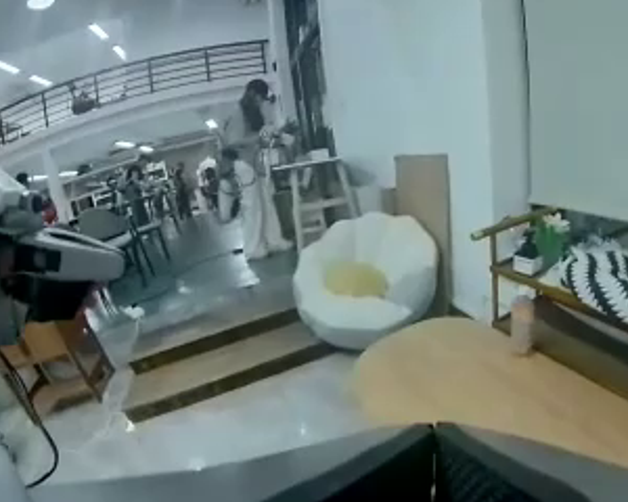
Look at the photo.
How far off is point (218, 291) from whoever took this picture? 2.57 meters
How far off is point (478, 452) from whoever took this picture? 0.07 meters
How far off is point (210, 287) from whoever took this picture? 2.71 meters
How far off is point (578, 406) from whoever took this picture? 0.52 meters
